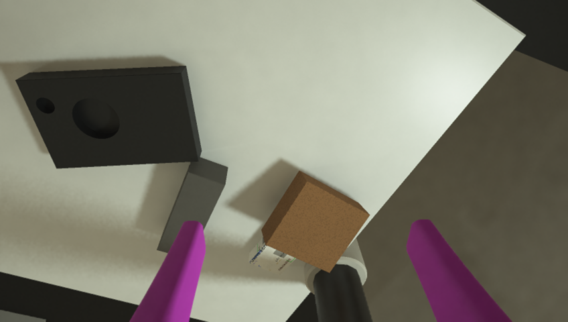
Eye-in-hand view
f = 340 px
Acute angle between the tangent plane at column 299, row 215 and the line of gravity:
74°
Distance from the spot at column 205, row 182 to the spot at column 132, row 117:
9.7cm
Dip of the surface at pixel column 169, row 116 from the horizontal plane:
0°
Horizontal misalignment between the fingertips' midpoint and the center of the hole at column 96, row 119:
18.8cm
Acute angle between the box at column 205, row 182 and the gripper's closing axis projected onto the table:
64°
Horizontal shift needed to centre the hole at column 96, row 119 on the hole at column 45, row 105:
4.5cm
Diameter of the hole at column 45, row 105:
1.6cm
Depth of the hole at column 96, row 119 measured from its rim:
1.2cm
